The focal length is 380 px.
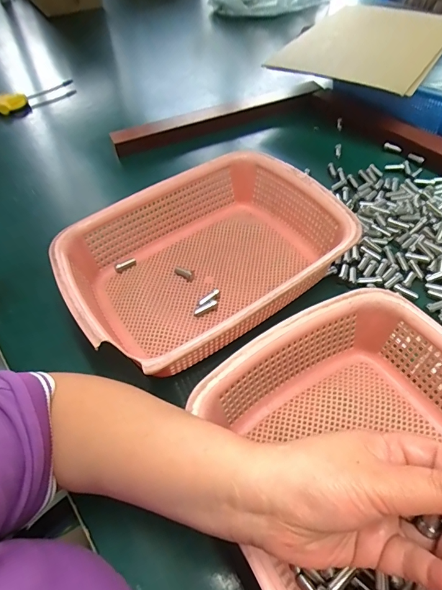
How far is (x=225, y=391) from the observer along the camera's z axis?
306mm

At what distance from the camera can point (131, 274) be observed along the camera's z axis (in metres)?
0.490

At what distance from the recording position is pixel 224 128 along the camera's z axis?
660mm

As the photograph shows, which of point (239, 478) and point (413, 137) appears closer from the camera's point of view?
point (239, 478)

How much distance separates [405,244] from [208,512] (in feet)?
1.269

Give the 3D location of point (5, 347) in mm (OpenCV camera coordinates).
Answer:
(-264, 64, 464)

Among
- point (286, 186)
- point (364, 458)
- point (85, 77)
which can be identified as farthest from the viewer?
point (85, 77)

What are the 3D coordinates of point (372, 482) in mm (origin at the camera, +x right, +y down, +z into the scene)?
(72, 90, 182)

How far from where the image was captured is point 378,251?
459 millimetres

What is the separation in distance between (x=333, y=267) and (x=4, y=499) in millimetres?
375

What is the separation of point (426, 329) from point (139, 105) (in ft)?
3.635

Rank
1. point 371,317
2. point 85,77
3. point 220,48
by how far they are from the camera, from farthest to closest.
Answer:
point 220,48
point 85,77
point 371,317

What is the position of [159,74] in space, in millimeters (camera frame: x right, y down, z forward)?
(-174, -618, 1065)

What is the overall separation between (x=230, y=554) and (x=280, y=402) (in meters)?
0.125

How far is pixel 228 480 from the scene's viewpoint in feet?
0.650

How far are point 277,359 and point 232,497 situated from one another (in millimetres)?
146

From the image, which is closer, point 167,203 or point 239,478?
point 239,478

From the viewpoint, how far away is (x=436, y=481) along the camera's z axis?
0.177 m

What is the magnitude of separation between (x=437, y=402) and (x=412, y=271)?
15.9 centimetres

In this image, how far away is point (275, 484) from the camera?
0.191 meters

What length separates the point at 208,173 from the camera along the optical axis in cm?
47.4

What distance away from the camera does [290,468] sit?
193 mm
